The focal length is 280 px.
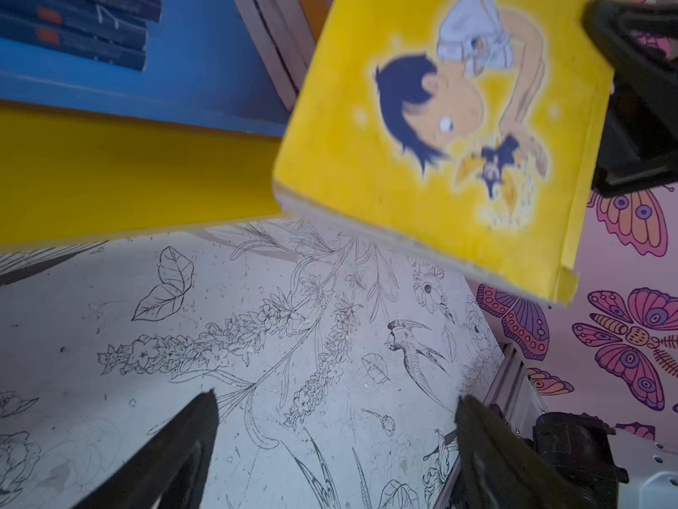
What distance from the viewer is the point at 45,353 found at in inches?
7.13

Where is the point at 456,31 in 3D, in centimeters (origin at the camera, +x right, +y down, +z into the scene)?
(5.2, -9.2, 12.5)

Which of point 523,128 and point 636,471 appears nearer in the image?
point 523,128

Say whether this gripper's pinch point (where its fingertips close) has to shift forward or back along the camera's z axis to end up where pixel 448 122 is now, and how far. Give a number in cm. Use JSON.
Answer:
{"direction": "forward", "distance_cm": 2.7}

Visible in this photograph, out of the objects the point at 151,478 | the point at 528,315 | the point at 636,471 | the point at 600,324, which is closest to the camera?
the point at 151,478

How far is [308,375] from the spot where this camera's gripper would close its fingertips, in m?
0.213

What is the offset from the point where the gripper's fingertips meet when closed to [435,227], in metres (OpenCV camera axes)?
(0.041, -0.059, 0.021)

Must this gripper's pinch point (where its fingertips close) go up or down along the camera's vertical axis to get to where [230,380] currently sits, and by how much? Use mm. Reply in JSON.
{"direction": "down", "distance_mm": 52}

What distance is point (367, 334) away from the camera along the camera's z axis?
37.4 cm

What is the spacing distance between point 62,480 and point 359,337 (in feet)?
0.888

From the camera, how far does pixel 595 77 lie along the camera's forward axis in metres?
0.146

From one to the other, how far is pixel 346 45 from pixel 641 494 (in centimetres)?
47.7

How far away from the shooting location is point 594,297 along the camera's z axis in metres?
0.548

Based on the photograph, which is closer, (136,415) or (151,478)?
(151,478)

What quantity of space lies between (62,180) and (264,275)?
176 millimetres

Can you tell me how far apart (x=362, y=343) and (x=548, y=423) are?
25.1 cm

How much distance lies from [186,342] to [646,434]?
0.789 m

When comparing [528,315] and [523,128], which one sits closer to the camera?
[523,128]

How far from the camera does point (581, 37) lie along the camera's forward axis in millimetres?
145

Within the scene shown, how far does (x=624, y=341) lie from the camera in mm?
533

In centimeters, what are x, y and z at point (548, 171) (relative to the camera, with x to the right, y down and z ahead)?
(9.9, -3.7, 13.6)

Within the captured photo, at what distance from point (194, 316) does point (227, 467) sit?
0.114m

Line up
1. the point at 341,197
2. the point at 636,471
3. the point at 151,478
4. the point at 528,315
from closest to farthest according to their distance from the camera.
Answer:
the point at 151,478
the point at 341,197
the point at 636,471
the point at 528,315

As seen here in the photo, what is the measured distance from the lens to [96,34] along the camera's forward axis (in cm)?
11.8

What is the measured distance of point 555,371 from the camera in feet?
2.004

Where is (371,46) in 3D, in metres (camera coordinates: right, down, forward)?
(0.013, -0.077, 0.111)

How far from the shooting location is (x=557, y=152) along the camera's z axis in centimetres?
13.7
